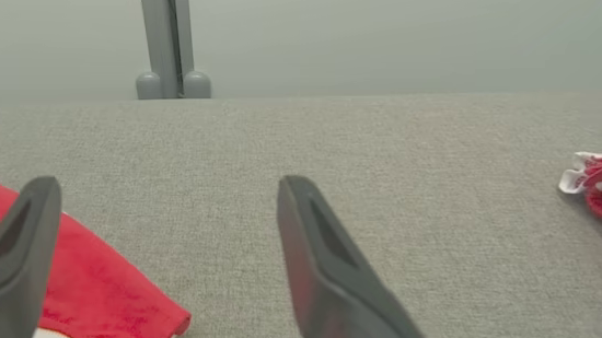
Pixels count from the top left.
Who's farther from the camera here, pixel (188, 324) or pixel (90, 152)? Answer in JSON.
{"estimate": "pixel (90, 152)"}
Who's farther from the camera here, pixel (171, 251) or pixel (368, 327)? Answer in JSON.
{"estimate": "pixel (171, 251)"}
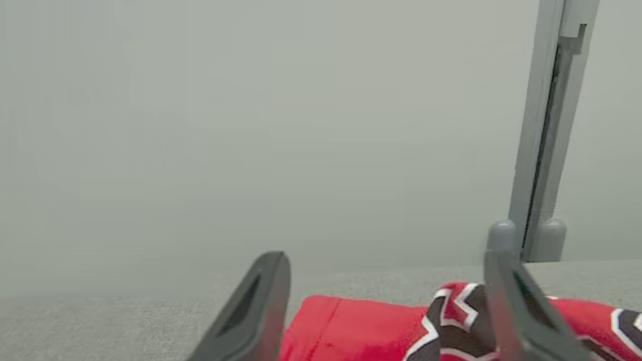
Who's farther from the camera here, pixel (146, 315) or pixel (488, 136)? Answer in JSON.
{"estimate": "pixel (488, 136)"}
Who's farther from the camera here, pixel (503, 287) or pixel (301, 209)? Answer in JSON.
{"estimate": "pixel (301, 209)"}
